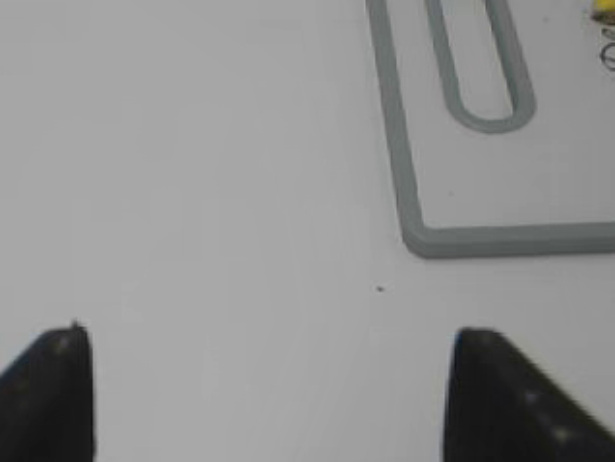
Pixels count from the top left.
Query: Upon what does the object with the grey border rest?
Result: The object with the grey border rests on a plain, pale surface.
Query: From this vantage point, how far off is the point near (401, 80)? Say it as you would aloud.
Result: Forty-four centimetres.
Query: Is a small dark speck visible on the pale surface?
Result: Yes, a small dark speck is visible on the pale surface.
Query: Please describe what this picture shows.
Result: The picture shows a mostly bare, pale surface with a grey-edged, round-cornered object at the upper right, a small yellow item partly visible in the top right corner, and two dark, blurred gripper fingers at the bottom.
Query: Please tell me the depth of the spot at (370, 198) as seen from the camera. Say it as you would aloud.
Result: Forty-one centimetres.
